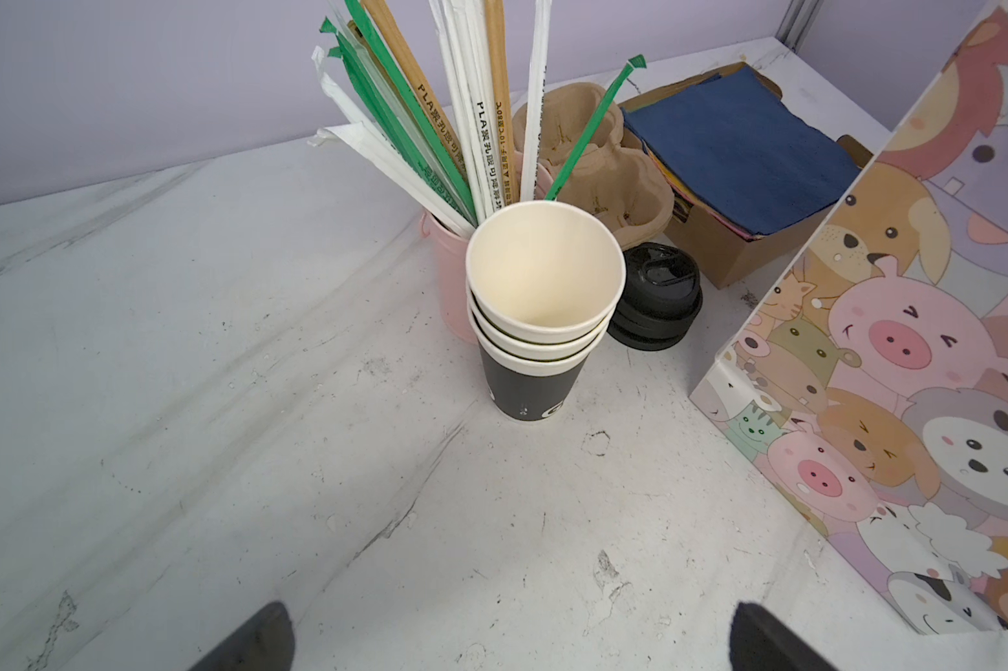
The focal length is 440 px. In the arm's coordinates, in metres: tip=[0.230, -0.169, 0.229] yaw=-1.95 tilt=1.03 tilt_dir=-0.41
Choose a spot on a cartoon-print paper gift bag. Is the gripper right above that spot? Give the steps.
Cartoon-print paper gift bag: pixel (927, 385)
Going straight down, the gripper lands at: (504, 657)
Offset right in the picture ~ 0.199 m
Offset up in the picture ~ 0.100 m
Picture right, in the arm's axes = (cos(yaw), sin(yaw)) = (cos(-1.95), sin(-1.95)) = (-0.370, -0.929)
Picture up, in the arm's axes = (-sin(yaw), cos(yaw)) = (0.929, -0.370)
Move = offset right * picture right + offset up * picture up = 0.199 * (-0.370, -0.929) + 0.100 * (0.929, -0.370) = (0.019, -0.222) m
Target = tip + move = (0.230, -0.169) + (0.019, -0.222) = (0.249, -0.391) m
Length of the move = sqrt(0.019**2 + (-0.222)**2) = 0.223 m
Lined up (within 0.02 m)? 0.223 >= 0.02, so no
